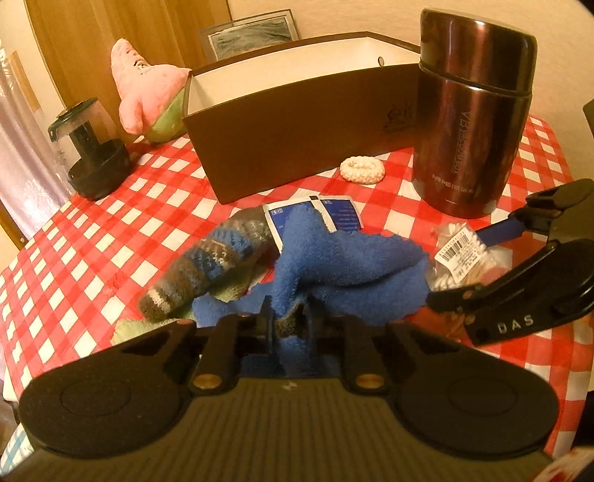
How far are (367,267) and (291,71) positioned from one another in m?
0.421

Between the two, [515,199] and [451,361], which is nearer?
[451,361]

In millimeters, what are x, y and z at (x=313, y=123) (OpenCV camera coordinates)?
(25, -116, 273)

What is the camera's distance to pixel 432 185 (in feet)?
0.811

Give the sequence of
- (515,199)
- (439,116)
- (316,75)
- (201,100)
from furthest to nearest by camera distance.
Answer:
(316,75), (201,100), (515,199), (439,116)

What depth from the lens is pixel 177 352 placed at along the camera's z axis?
0.238 ft

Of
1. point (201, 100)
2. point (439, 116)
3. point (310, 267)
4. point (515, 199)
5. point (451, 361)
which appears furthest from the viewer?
point (201, 100)

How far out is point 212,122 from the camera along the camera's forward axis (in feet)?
0.794

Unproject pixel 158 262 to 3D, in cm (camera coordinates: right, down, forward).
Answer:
(-14.3, 3.0, 28.0)

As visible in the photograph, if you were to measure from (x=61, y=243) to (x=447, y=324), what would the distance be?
0.521m

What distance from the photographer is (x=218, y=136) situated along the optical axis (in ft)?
0.835

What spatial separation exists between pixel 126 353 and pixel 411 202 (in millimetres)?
280

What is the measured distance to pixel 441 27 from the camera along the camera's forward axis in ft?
0.454

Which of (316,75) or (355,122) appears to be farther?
(316,75)

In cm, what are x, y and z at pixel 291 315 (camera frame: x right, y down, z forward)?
(0.1, 3.7, 12.4)

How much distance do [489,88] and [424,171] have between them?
0.117m

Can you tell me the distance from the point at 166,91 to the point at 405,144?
1.298 ft

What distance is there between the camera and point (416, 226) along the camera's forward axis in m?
0.250

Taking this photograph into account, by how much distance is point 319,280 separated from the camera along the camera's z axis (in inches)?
5.76

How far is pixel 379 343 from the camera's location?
0.084 meters

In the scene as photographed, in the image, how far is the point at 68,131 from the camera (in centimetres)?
30.4

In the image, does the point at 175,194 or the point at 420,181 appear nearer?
the point at 420,181

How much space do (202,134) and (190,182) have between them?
13.1cm
